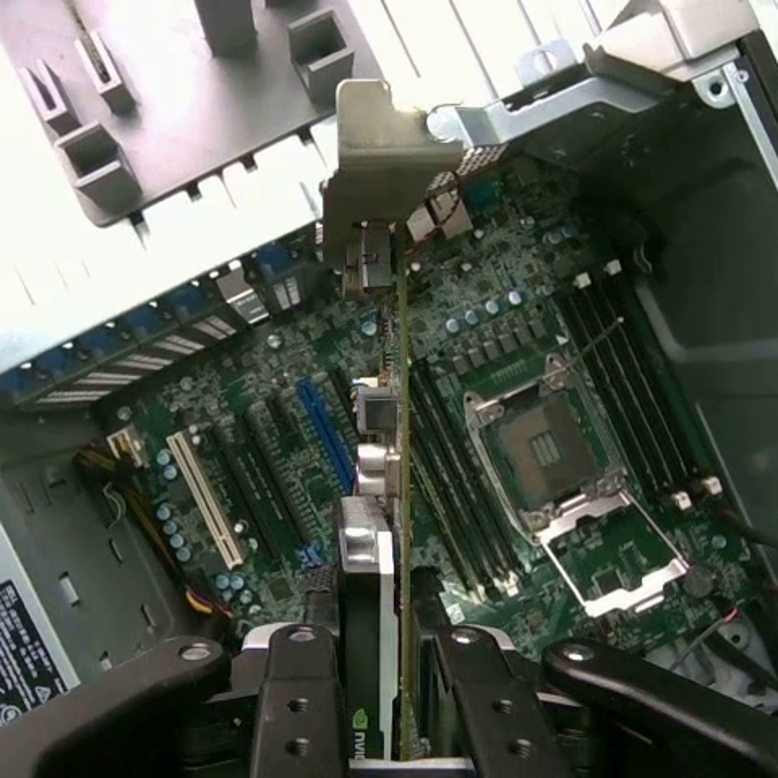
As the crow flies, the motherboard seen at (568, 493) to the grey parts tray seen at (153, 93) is 35.8 centimetres.
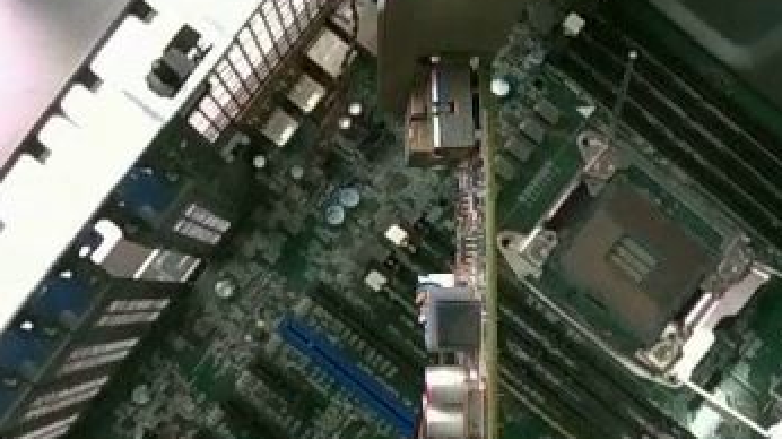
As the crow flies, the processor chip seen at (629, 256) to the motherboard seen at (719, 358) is 6.0 centimetres.
